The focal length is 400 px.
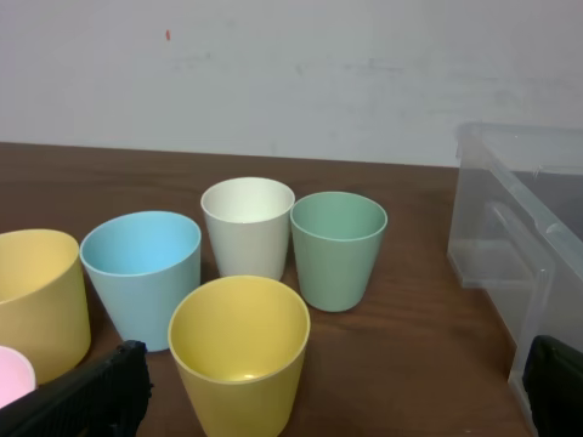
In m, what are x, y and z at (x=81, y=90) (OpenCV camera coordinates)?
(-0.294, -0.181, 0.585)

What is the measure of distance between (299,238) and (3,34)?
0.53 meters

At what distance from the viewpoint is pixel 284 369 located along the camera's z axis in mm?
194

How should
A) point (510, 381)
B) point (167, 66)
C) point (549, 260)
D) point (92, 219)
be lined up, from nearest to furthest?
point (549, 260) → point (510, 381) → point (92, 219) → point (167, 66)

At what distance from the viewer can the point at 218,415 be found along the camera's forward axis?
0.20 metres

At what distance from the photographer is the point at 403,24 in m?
0.50

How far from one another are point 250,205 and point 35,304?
0.582 ft

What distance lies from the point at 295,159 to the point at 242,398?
1.491 ft

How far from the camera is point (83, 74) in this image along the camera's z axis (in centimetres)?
57.3

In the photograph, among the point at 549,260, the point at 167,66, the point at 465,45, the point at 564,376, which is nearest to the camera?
the point at 564,376

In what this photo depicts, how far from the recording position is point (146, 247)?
31.5 cm

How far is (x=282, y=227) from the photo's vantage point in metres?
0.32

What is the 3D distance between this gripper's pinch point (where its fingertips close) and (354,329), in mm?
238

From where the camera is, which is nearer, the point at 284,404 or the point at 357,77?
the point at 284,404

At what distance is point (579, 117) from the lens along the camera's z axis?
1.774 feet

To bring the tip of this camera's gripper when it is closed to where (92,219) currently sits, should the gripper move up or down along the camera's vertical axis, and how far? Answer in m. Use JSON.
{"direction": "up", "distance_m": 0.033}

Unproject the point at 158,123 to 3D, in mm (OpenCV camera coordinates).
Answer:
(-194, -140, 601)

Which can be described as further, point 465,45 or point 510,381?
point 465,45

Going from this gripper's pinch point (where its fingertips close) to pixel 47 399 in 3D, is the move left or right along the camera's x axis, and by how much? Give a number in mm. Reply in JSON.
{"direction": "left", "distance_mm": 50}

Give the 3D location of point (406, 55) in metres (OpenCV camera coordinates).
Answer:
(0.155, -0.221, 0.519)

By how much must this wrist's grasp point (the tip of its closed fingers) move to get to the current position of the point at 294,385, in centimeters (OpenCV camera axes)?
(-0.6, 5.8, 12.2)

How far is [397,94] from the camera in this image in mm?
548

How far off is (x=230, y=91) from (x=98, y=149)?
22.4 centimetres

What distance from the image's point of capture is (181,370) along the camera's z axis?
19.7 centimetres

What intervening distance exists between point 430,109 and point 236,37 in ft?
0.94

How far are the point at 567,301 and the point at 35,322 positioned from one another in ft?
1.00
